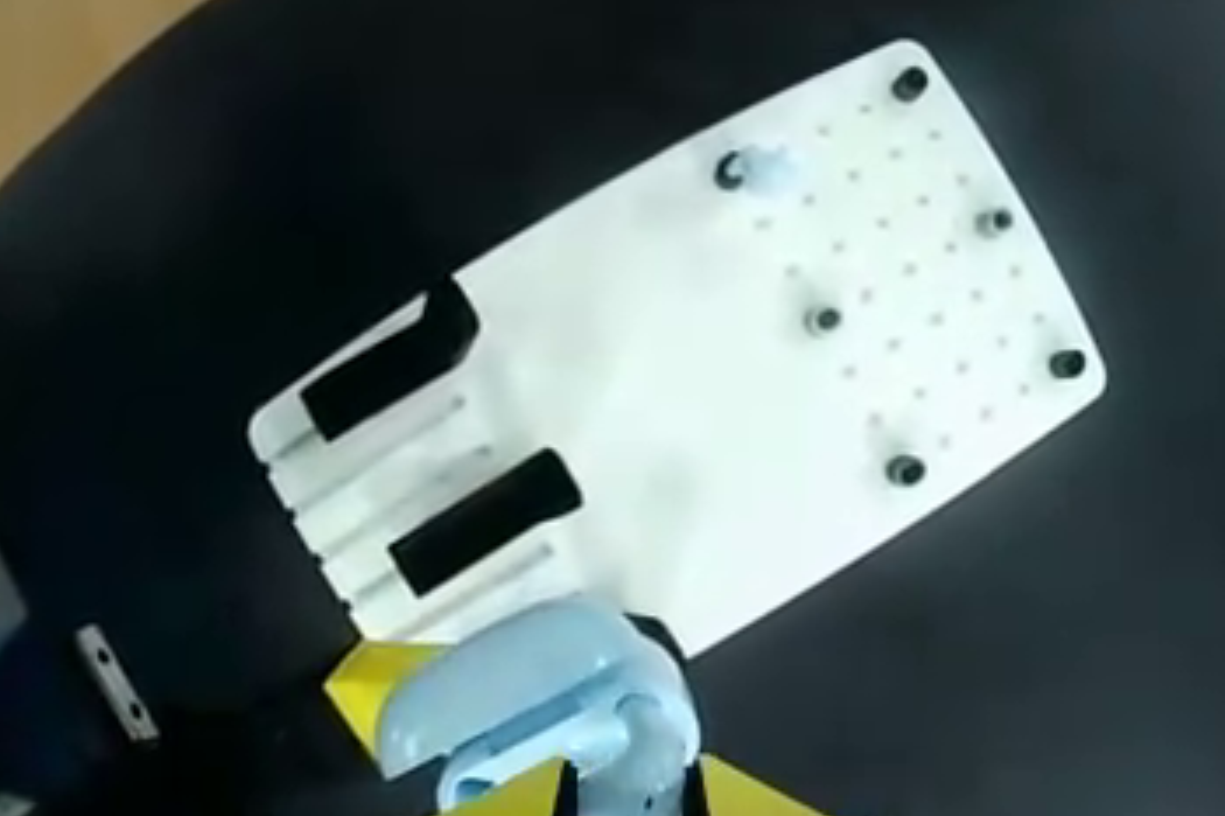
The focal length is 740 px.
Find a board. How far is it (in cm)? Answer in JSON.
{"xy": [712, 365], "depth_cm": 25.0}
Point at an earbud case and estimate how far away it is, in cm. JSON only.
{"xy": [530, 698], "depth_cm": 12.4}
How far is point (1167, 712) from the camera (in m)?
0.28
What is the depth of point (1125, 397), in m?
0.27
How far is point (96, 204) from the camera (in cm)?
23.6
